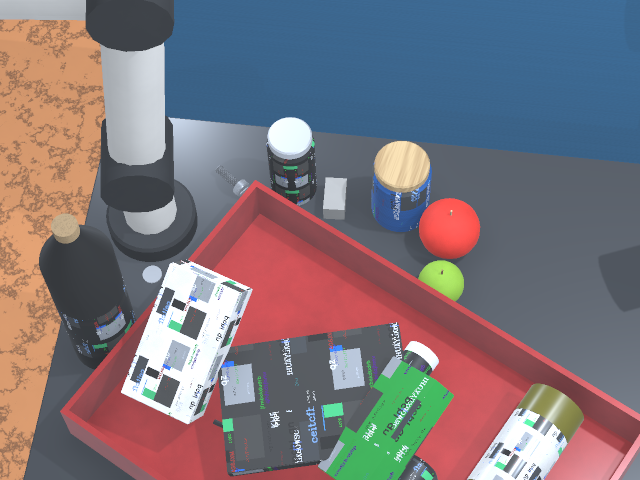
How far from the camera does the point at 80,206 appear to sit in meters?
3.04

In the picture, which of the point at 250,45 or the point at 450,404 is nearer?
the point at 450,404

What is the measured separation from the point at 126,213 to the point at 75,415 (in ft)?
0.94

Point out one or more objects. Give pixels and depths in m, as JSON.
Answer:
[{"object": "box", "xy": [186, 340], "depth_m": 1.761}]

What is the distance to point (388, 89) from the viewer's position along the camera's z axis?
2227 mm

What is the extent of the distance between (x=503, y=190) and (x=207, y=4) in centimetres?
50.6

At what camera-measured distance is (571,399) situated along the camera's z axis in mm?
1826

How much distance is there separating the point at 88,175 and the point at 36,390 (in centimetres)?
49.2

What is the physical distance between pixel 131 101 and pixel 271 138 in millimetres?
271

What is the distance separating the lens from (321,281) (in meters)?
1.93

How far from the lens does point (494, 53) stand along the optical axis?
83.07 inches

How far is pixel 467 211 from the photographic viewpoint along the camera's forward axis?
74.94 inches

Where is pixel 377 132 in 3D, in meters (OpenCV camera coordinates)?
(0.092, -0.173, 2.338)

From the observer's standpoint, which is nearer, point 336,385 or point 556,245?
point 336,385

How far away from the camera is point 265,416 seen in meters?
1.78

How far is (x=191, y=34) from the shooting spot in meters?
2.17

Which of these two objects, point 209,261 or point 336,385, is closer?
point 336,385

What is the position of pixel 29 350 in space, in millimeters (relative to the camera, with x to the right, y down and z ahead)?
(-575, 219, 2881)
